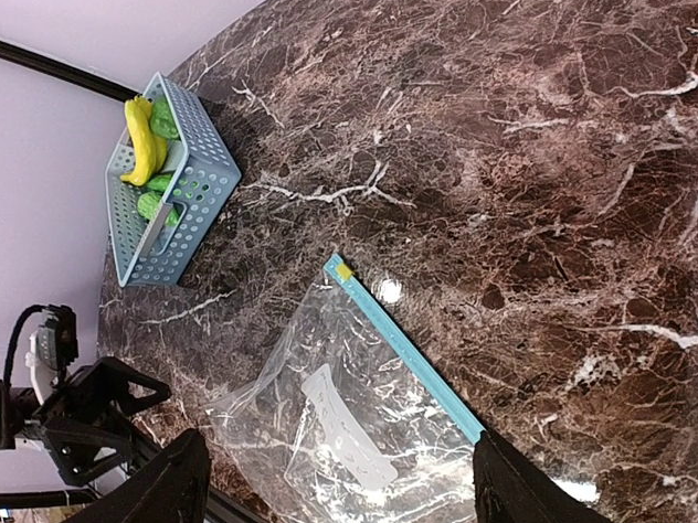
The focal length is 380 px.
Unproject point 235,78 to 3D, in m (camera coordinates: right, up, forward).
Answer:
(-0.164, 0.267, 0.492)

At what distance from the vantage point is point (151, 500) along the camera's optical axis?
60 mm

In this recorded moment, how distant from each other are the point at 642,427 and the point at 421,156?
0.249 metres

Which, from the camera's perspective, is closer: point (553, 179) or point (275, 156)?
point (553, 179)

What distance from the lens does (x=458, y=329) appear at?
24.7 cm

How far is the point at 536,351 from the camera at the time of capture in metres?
0.213

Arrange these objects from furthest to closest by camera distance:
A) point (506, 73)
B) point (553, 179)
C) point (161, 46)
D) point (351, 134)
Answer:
point (161, 46) → point (351, 134) → point (506, 73) → point (553, 179)

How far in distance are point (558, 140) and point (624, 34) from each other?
0.109m

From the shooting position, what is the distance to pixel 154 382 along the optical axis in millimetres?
321

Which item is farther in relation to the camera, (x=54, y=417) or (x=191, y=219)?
(x=191, y=219)

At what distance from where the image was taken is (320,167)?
352 mm

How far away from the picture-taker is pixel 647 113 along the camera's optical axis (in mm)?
183

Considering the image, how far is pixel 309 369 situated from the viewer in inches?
12.54

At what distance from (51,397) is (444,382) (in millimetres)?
334

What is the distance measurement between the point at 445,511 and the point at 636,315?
18.4 cm

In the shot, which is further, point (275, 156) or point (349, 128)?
point (275, 156)

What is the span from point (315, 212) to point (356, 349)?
0.131 m

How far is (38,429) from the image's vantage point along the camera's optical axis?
8.76 inches

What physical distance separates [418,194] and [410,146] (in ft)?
0.144

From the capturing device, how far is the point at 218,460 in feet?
1.244

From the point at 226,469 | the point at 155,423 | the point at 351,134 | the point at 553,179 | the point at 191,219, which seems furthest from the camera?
the point at 155,423

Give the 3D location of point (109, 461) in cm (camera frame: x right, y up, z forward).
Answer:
(-19.2, -16.2, 23.3)

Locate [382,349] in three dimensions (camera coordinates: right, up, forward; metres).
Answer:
(0.025, -0.066, 0.279)
